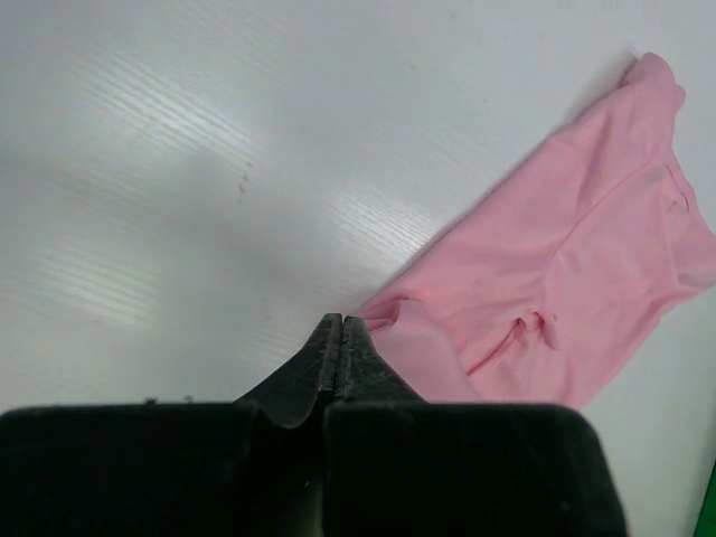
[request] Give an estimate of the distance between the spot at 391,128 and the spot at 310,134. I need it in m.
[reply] Around 0.055m
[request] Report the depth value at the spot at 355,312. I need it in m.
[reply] Around 0.315m
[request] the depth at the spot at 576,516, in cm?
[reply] Around 2.9cm
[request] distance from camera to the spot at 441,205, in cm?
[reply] Around 31.8cm
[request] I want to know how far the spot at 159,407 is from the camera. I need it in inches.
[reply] Around 1.4in
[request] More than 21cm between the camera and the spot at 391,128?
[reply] Yes
